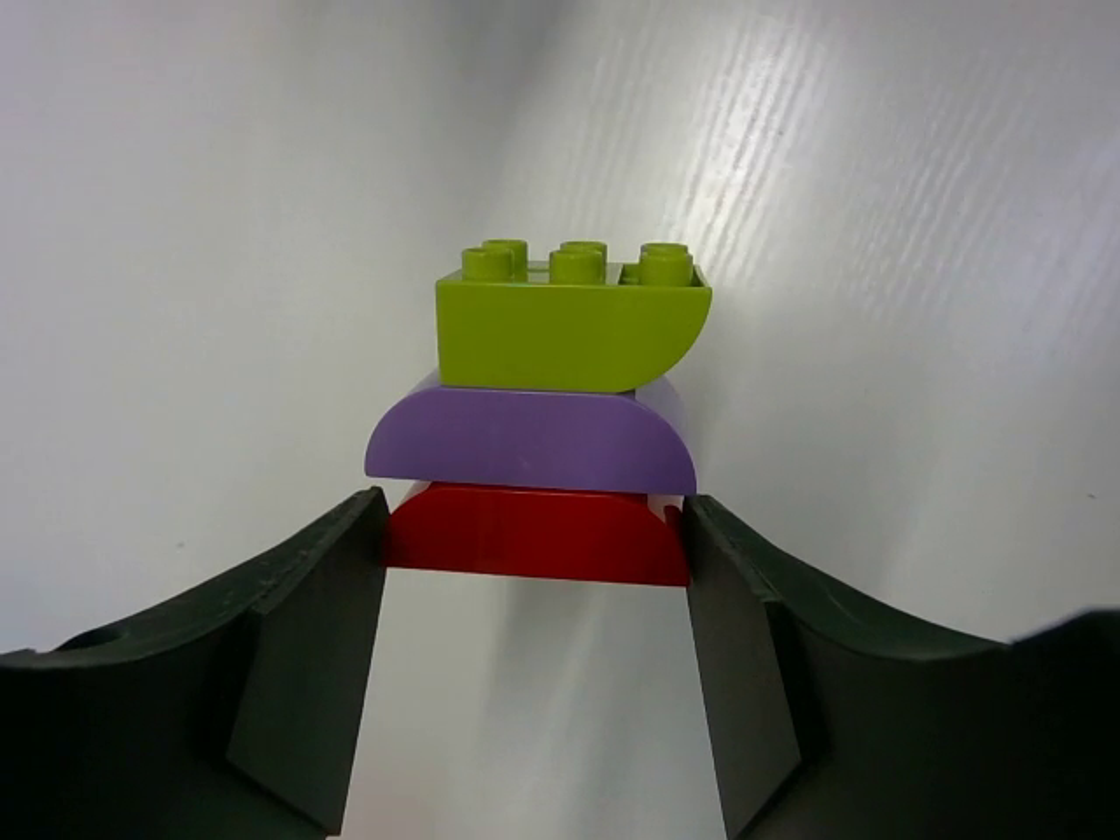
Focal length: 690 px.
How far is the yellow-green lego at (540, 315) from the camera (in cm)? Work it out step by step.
Physical size ≈ 4.6 cm
Edge pixels: (437, 313), (703, 319)
Size in the image = √((703 − 437)² + (319 − 313)²) = 266 px
Distance = focal length × physical size ÷ size in the image = 690 × 4.6 ÷ 266 = 11.9 cm
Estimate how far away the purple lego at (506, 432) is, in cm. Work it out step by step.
Physical size ≈ 5.7 cm
Edge pixels: (375, 429), (682, 437)
Size in the image = √((682 − 375)² + (437 − 429)²) = 307 px
Distance = focal length × physical size ÷ size in the image = 690 × 5.7 ÷ 307 = 12.8 cm
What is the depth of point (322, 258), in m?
0.254
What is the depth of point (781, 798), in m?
0.081
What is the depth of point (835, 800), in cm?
6.9
